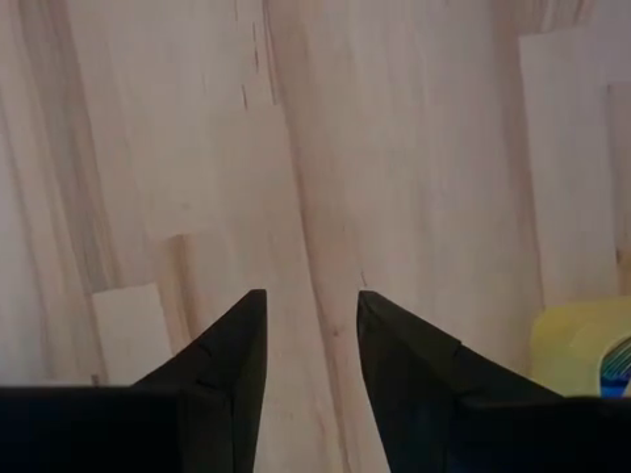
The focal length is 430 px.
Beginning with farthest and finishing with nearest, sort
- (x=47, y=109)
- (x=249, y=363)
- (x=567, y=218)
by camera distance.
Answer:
(x=567, y=218) > (x=47, y=109) > (x=249, y=363)

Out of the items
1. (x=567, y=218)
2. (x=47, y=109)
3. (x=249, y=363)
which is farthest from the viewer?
(x=567, y=218)

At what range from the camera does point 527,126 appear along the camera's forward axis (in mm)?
258

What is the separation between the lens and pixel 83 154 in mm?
240

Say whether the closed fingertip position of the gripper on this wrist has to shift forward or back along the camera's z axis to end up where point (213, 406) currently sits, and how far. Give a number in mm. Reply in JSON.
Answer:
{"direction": "back", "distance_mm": 64}

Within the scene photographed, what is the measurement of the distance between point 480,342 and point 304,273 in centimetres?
11.8

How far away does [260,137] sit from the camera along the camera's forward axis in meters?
0.247

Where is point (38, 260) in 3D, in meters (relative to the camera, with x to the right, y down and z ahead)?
(-0.168, 0.015, 0.244)

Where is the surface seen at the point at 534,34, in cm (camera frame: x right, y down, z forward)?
(12.5, -11.6, 25.3)

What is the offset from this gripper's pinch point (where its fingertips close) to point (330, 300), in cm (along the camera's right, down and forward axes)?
(0.7, 1.9, 15.1)

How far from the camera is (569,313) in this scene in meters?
0.259

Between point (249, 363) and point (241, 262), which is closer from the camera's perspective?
point (249, 363)

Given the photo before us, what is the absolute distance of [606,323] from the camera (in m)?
0.228

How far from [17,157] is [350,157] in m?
0.196

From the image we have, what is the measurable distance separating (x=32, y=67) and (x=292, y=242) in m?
0.182

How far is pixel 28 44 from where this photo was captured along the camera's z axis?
23.2 centimetres

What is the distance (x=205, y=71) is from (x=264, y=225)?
9.5 centimetres

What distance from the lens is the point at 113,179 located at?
0.797 ft

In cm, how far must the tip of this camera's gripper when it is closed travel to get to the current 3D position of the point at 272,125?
16.4

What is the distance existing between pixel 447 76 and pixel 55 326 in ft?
0.913

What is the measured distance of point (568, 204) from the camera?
0.265 metres

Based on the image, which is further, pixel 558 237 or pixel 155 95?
pixel 558 237

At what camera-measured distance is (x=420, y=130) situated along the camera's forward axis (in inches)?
10.00

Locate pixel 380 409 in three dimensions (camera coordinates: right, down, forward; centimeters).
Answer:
(1.4, 3.7, 9.2)

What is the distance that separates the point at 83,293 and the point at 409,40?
0.244 metres

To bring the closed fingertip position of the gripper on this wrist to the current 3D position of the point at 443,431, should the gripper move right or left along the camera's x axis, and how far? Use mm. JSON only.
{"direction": "right", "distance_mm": 18}
